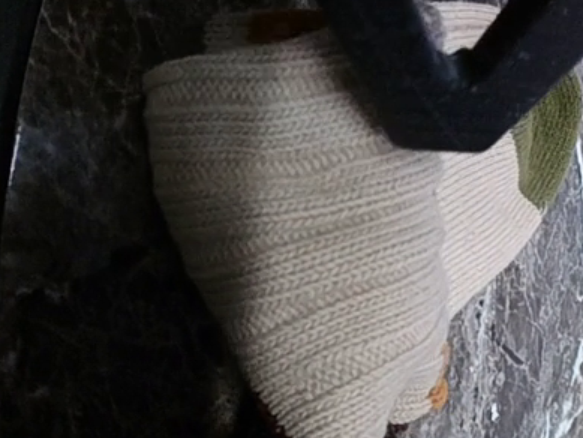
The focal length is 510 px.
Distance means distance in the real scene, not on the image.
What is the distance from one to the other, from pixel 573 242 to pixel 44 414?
0.18 meters

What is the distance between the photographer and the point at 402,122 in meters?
0.07

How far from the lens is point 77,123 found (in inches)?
3.10

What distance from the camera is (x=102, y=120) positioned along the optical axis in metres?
0.08

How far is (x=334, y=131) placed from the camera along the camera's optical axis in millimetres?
72

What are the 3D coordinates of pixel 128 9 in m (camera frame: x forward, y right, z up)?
(0.083, -0.030, 0.037)

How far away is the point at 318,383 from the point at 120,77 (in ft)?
0.19

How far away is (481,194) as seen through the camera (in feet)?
0.42

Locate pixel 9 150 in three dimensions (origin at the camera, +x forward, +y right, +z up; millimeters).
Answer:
(73, -45, 10)

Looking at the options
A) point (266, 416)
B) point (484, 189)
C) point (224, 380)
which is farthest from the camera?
point (484, 189)

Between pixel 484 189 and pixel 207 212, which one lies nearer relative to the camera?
pixel 207 212

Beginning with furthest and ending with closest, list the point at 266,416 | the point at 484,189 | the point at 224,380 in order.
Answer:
the point at 484,189 → the point at 224,380 → the point at 266,416

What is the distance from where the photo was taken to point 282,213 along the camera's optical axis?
73 millimetres

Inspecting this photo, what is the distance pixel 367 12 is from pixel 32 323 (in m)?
0.07

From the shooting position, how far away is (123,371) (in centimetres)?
8.3

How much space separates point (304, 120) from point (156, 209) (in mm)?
32

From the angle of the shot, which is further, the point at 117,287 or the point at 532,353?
the point at 532,353

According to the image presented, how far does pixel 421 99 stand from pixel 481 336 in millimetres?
102

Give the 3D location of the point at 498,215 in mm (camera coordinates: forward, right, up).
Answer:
(134, 57, 0)

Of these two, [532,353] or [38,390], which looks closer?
[38,390]

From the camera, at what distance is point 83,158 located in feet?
0.26

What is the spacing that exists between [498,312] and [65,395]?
0.12m

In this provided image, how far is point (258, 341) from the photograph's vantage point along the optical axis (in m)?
0.07
